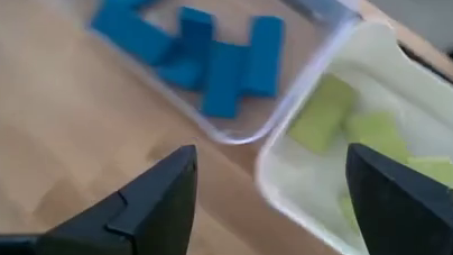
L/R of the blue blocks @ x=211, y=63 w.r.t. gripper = left
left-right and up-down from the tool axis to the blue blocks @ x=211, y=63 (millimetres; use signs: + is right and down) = (-35, 22)
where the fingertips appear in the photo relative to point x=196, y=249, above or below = above
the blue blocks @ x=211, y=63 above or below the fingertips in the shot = above
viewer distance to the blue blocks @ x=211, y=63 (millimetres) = 296
